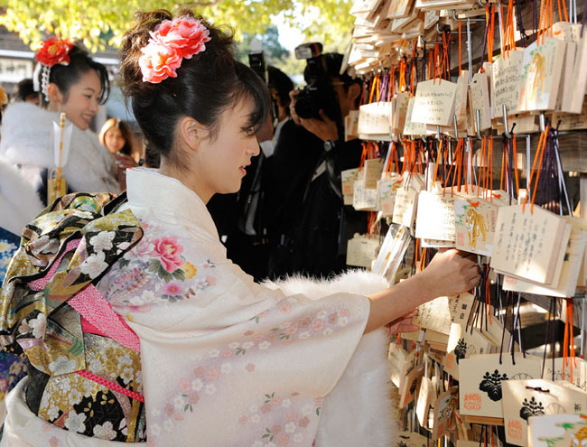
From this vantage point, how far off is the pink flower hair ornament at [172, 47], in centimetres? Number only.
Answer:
156.3
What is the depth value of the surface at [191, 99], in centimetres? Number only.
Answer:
158.2
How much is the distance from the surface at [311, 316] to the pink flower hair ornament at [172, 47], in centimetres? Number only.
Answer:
47.7
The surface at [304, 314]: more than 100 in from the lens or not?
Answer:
No.
